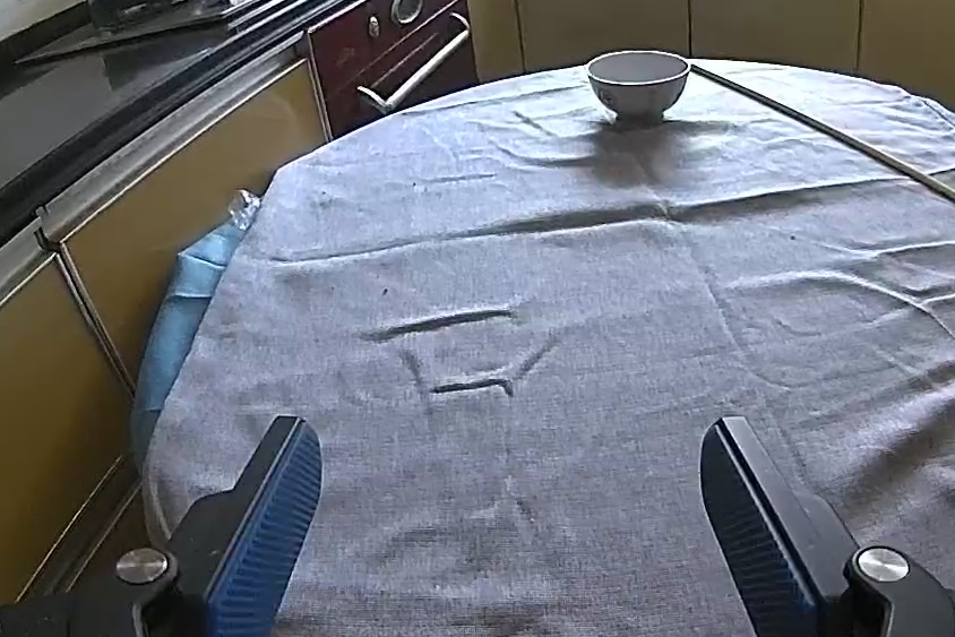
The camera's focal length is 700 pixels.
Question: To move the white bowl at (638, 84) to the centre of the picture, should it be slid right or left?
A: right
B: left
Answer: B

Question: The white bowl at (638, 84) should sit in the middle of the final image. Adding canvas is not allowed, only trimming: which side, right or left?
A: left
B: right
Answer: A

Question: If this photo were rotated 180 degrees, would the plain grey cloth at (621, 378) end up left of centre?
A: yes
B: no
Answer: A

